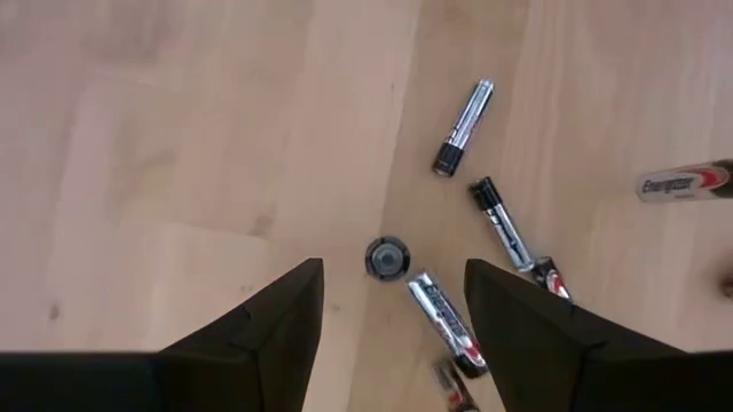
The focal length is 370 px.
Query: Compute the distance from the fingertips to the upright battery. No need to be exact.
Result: 42 mm.
